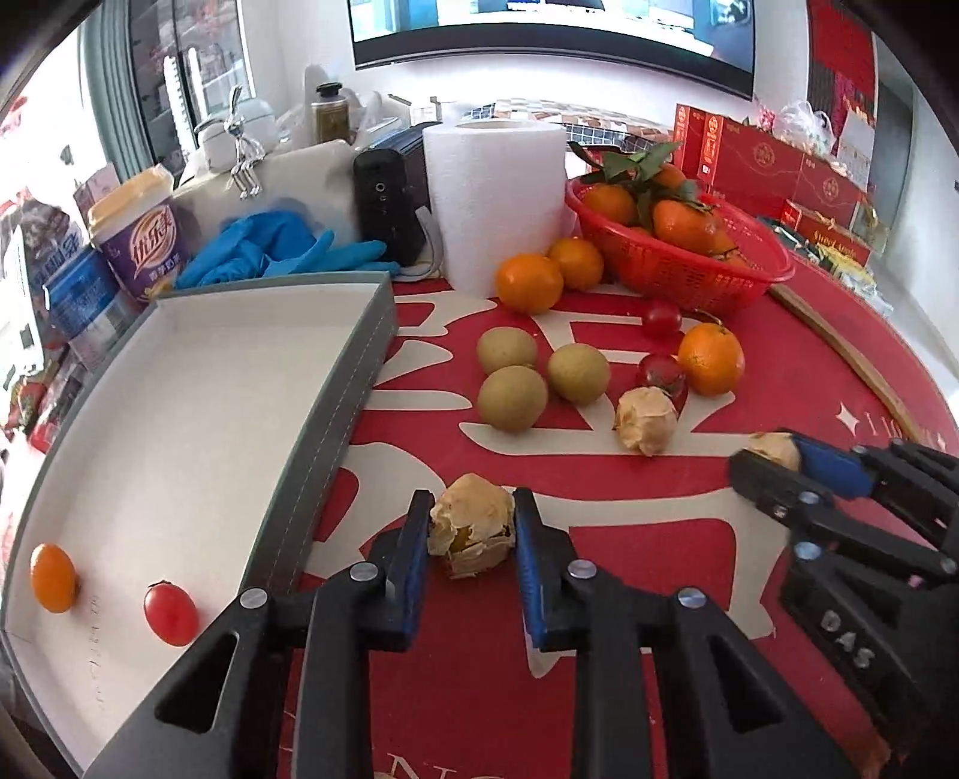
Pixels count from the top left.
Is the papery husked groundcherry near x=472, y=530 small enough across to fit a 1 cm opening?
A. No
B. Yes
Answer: A
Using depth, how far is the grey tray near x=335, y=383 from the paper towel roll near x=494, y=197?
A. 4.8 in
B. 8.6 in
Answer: A
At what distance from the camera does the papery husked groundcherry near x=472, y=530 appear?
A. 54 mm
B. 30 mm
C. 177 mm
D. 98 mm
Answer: D
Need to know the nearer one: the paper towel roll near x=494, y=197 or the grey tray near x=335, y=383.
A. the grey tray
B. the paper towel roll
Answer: A
